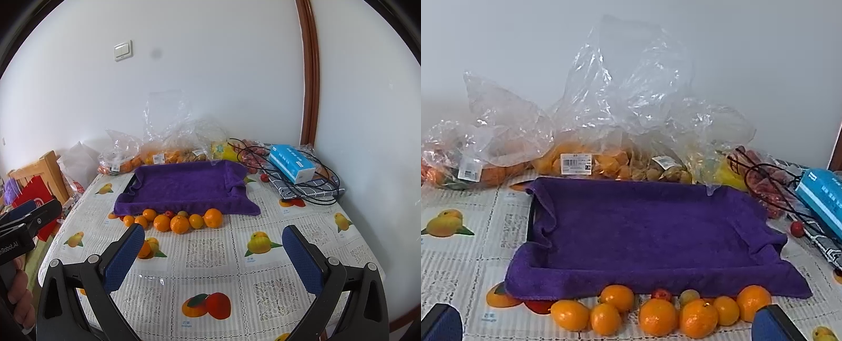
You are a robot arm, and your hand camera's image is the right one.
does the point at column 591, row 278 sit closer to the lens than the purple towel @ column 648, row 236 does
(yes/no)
Yes.

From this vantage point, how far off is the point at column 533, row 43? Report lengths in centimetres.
60.2 centimetres or so.

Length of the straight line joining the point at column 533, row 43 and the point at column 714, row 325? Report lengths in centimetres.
55.3 centimetres

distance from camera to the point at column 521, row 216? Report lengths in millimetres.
Somewhere near 492 millimetres.

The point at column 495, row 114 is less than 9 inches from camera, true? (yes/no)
No.

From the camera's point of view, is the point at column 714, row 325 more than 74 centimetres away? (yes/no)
No.

